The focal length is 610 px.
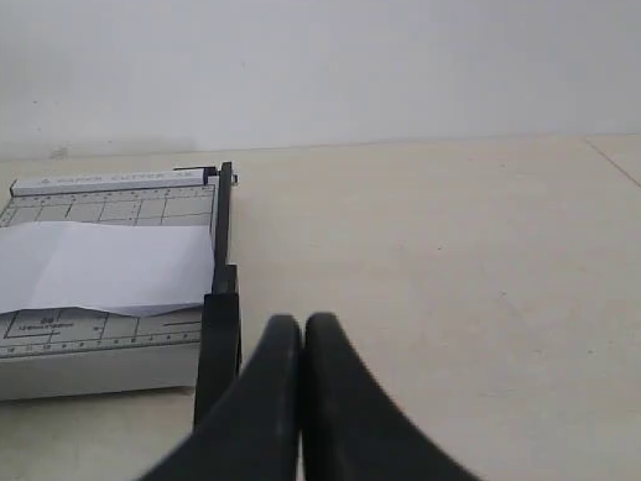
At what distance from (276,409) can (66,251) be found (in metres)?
0.399

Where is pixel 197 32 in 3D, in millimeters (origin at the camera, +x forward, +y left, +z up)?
(612, 127, 214)

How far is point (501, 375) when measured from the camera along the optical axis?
40.0cm

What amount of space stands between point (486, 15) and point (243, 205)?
1.052 ft

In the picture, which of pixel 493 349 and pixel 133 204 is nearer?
pixel 493 349

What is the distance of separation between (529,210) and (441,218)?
0.269 ft

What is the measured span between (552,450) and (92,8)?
0.548 metres

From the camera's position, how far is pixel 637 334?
43.1 cm

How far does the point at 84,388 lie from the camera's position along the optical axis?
377 millimetres

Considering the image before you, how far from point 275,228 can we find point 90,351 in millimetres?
219

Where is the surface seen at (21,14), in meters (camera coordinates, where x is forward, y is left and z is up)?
(0.588, 0.297, 0.224)

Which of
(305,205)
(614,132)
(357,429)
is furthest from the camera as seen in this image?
(614,132)

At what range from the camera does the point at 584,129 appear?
0.710 meters

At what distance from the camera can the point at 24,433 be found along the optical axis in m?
0.363

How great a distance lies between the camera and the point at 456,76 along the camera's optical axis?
66.0 cm

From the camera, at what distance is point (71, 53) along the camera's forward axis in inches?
24.17

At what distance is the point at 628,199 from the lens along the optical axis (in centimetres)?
58.4

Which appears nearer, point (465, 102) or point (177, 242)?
point (177, 242)

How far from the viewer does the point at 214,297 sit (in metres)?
0.347

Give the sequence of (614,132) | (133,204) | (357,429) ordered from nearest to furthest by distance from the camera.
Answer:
(357,429) < (133,204) < (614,132)

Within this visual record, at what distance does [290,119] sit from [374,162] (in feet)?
0.351

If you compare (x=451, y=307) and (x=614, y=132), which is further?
(x=614, y=132)

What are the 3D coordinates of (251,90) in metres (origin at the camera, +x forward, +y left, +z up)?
(0.651, 0.075, 0.163)
